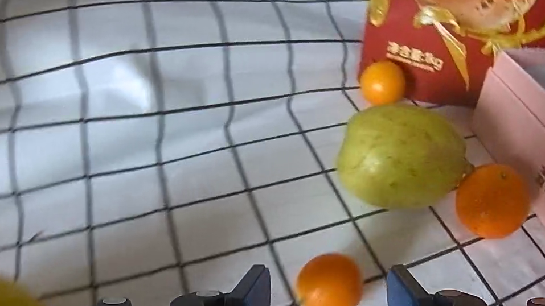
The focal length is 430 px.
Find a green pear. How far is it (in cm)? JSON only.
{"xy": [400, 156], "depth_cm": 20.2}
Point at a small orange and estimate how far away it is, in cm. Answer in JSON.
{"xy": [330, 286], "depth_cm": 17.3}
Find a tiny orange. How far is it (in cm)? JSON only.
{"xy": [382, 81], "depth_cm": 29.4}
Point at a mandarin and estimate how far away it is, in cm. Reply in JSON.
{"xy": [494, 201], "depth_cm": 21.1}
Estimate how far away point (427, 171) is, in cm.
20.3
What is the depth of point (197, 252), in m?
0.207
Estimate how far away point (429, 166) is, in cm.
20.3
